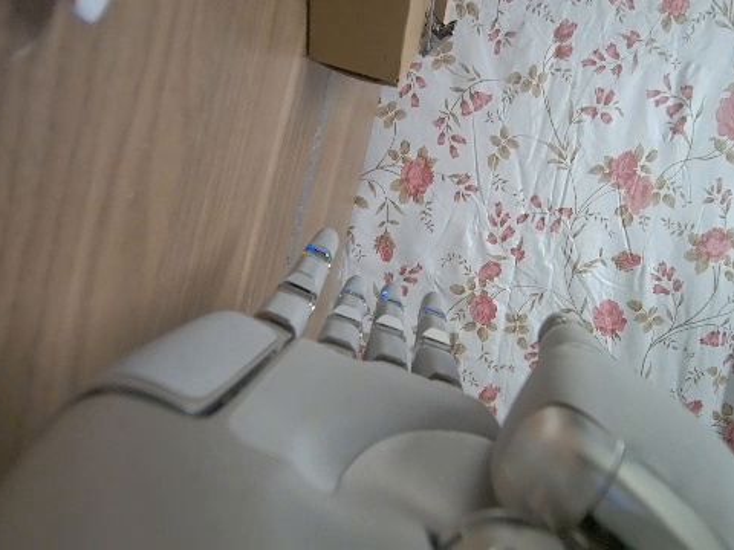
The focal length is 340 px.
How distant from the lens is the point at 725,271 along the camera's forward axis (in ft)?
1.749

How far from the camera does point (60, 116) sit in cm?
10.5

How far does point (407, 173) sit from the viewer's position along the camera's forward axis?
1.929ft

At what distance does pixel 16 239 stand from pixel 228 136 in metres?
0.104

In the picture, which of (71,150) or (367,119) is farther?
(367,119)

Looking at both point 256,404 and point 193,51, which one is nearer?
point 256,404

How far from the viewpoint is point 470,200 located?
57.9 centimetres

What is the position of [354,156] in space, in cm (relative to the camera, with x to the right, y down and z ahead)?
(-1.5, -15.3, 49.0)

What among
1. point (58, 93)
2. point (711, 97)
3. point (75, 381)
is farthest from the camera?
point (711, 97)

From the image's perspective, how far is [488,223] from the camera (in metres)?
0.578

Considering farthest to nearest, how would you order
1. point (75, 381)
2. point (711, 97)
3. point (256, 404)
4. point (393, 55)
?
point (711, 97) → point (393, 55) → point (75, 381) → point (256, 404)

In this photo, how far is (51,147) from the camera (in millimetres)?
105

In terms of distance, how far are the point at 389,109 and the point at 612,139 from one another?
39.0 centimetres

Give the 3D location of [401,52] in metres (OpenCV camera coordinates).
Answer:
(0.026, -0.143, 0.242)

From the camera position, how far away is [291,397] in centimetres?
6.6

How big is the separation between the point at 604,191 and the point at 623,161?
0.057m

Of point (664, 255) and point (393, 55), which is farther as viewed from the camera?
point (664, 255)

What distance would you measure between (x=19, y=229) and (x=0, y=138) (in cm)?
2.1

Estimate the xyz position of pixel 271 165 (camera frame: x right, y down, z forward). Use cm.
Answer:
(-6.3, -6.8, 24.2)

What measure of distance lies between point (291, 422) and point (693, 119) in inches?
31.25

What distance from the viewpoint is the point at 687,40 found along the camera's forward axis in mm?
531

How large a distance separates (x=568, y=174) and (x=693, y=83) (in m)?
0.255

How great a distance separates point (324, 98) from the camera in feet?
1.034
